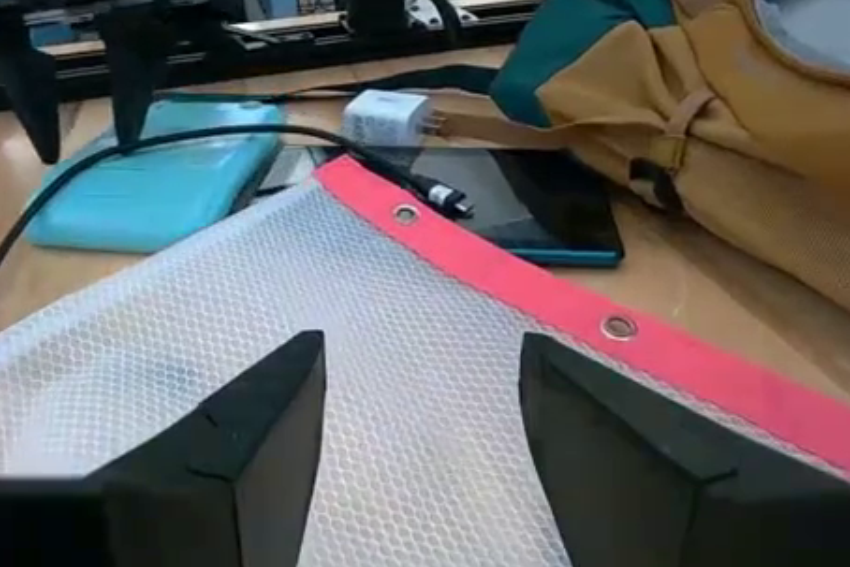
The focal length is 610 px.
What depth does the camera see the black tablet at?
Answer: 31.7 centimetres
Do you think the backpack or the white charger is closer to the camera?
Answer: the backpack
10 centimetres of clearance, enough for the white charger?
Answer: yes
